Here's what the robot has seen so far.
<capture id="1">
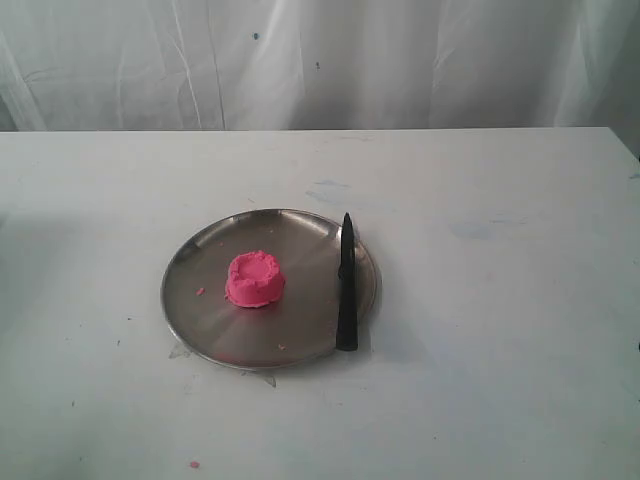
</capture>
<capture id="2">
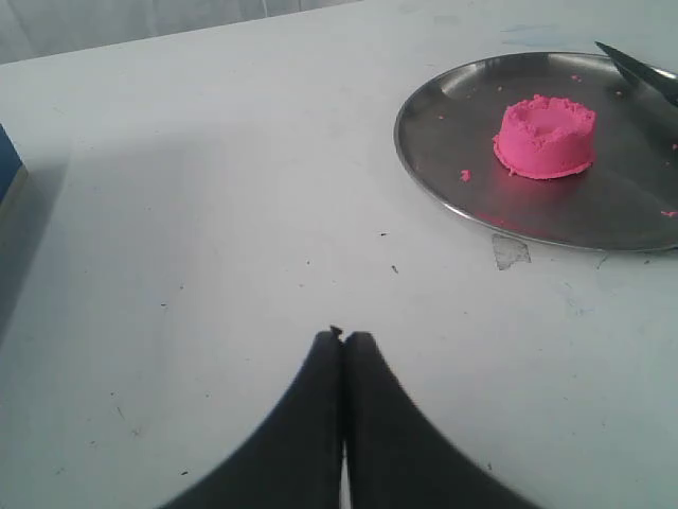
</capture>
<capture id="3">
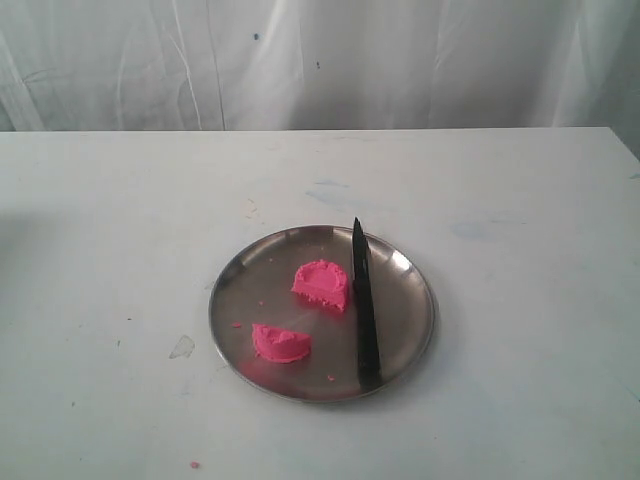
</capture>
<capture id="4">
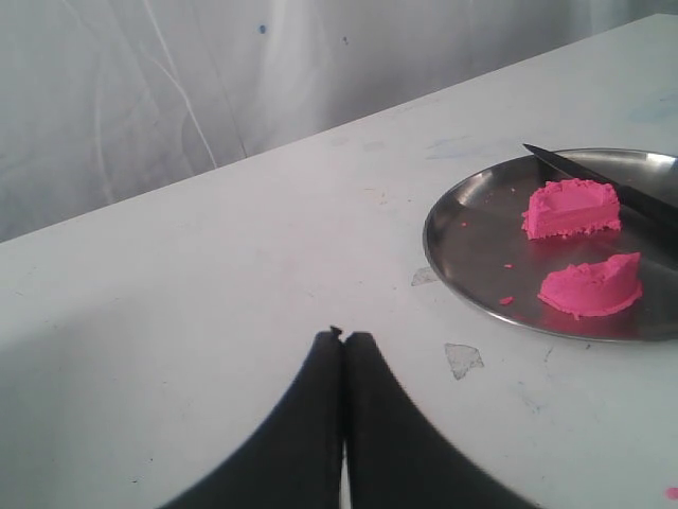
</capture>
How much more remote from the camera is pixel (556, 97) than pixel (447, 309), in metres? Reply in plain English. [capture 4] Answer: With pixel (447, 309) set to zero depth, pixel (556, 97) sits at 0.325m.
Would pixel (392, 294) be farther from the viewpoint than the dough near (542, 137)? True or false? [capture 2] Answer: false
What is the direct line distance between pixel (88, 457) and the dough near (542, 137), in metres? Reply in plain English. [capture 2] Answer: The distance of pixel (88, 457) from the dough near (542, 137) is about 0.328m.
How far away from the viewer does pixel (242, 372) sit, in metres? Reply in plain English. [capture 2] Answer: The distance from the camera to pixel (242, 372) is 0.271m.
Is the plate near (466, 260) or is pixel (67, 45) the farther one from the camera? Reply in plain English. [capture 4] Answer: Of the plate near (466, 260) and pixel (67, 45), the more distant from the viewpoint is pixel (67, 45).
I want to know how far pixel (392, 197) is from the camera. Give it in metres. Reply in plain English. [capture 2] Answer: The z-distance from the camera to pixel (392, 197) is 0.376m.
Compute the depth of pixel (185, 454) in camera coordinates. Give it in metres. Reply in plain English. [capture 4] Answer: The distance from the camera to pixel (185, 454) is 0.321m.
